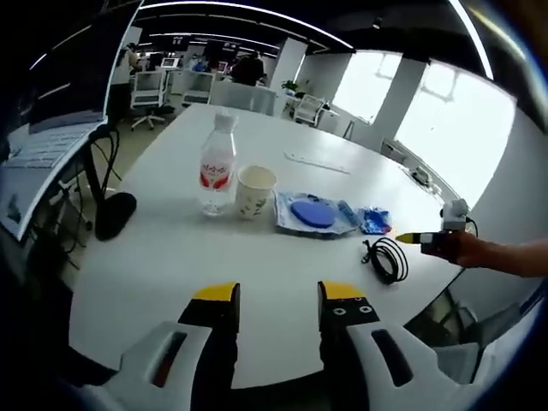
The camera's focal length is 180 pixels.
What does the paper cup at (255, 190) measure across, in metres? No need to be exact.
0.06 metres.

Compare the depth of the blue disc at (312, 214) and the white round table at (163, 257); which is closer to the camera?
The white round table.

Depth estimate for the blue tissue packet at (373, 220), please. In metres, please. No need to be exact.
0.46 metres.

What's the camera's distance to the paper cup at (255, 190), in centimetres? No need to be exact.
28 centimetres.

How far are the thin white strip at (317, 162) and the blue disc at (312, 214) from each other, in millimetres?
342 millimetres.

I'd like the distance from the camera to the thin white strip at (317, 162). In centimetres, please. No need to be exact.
66 centimetres.

